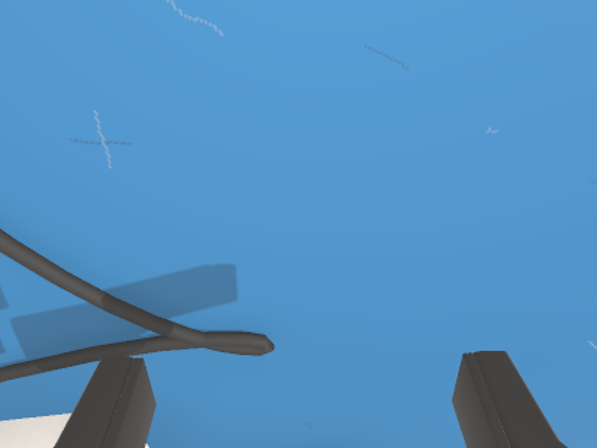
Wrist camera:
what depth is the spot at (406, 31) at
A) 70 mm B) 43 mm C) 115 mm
C) 115 mm
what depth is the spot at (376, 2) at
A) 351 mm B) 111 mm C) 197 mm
B) 111 mm
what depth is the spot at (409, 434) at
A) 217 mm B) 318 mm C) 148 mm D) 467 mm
A) 217 mm
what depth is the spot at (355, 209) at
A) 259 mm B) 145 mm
B) 145 mm
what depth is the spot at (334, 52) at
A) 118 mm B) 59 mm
A) 118 mm
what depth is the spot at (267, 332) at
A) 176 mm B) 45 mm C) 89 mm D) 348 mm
A) 176 mm
